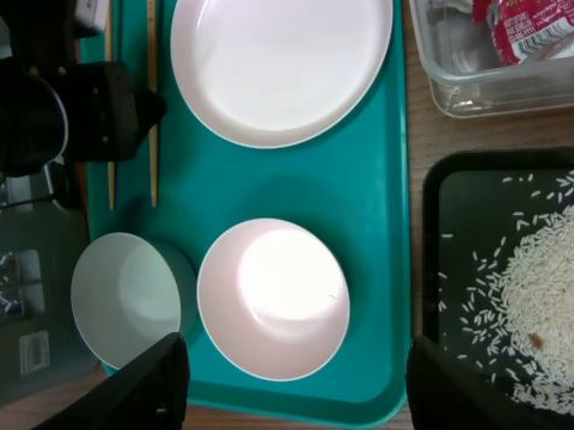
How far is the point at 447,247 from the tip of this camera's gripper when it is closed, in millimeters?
219

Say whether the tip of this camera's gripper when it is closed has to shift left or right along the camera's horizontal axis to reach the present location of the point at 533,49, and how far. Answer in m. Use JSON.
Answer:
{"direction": "right", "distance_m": 0.138}

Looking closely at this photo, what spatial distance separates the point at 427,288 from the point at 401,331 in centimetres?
3.8

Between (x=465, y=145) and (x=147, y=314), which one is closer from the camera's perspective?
(x=465, y=145)

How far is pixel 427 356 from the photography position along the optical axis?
0.08 meters

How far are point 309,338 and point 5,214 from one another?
0.925 feet

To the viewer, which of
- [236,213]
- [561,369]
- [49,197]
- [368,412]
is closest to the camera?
[561,369]

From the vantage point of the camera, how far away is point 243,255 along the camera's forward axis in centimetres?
32.6

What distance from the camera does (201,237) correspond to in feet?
1.17

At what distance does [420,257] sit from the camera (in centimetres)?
28.7

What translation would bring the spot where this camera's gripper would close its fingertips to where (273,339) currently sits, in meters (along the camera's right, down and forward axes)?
(-0.013, 0.068, 0.225)

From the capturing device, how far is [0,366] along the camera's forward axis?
32.4cm

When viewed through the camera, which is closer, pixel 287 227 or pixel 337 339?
pixel 337 339

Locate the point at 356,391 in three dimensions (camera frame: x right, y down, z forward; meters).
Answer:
(0.056, 0.142, 0.311)

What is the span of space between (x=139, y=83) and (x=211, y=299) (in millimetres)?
219

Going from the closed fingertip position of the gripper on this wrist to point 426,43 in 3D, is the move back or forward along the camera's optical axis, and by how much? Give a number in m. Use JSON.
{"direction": "forward", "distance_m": 0.096}

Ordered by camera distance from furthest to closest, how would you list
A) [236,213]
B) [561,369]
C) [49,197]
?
1. [49,197]
2. [236,213]
3. [561,369]

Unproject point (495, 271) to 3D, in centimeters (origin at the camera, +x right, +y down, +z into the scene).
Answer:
(14.7, 4.0, 27.0)

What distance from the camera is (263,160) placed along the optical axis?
330 millimetres

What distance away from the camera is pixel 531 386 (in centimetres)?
26.5

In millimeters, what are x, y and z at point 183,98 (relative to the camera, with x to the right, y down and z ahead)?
(-88, -99, 330)

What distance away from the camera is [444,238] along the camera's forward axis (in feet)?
0.92

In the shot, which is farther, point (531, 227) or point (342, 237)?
point (342, 237)

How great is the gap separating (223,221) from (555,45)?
0.27 m

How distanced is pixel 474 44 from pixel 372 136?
0.305ft

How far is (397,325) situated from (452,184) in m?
0.11

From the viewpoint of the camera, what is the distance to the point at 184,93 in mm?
330
